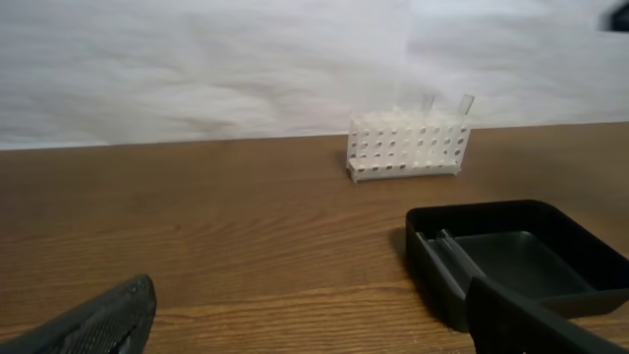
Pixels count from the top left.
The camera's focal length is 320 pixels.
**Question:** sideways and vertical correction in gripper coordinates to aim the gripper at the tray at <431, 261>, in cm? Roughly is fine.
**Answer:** Go 11 centimeters right and 13 centimeters down.

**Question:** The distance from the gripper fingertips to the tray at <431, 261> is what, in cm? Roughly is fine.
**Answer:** Looks like 24 centimeters.

